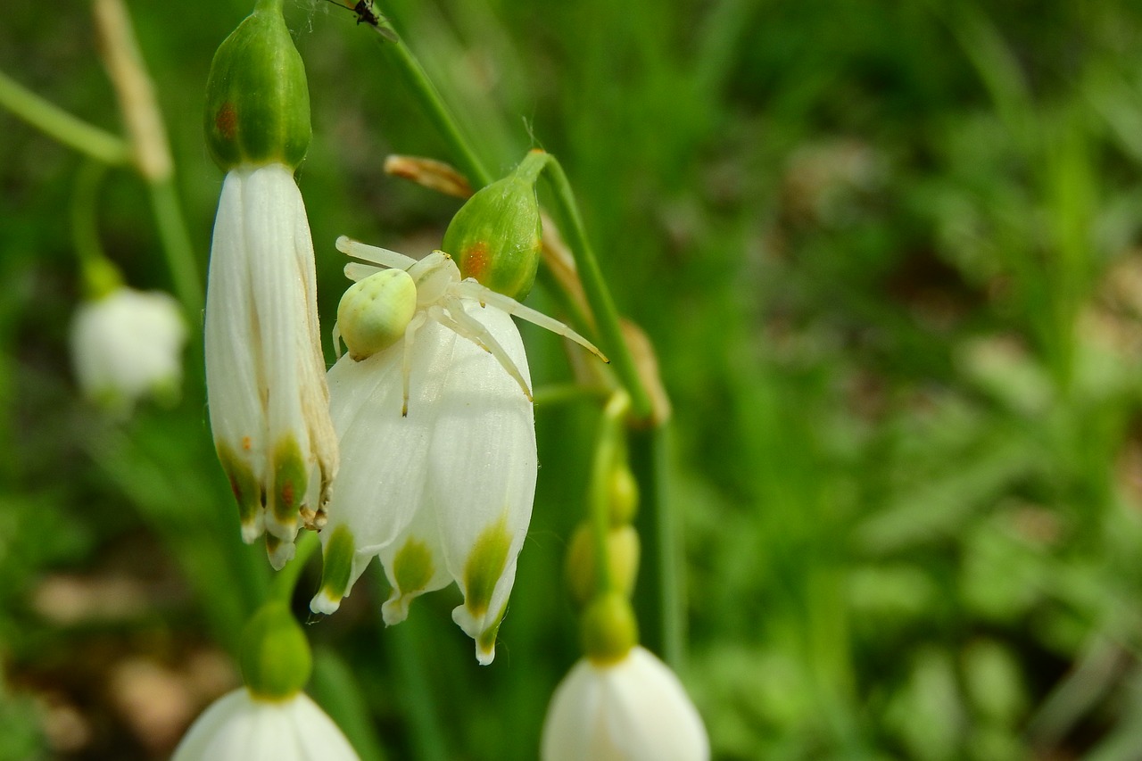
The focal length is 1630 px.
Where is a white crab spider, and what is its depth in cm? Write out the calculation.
Position in the image: (420, 301)
Opposite edges: (345, 293), (606, 357)
Size in pixels = √((606 − 345)² + (357 − 293)²) = 269 px
True size ≈ 1.2 cm
Depth = focal length × true size ÷ size in pixels = 1630 × 1.2 ÷ 269 = 7.3 cm
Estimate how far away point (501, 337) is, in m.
0.07
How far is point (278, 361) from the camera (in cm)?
7.1
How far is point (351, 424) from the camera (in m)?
0.07
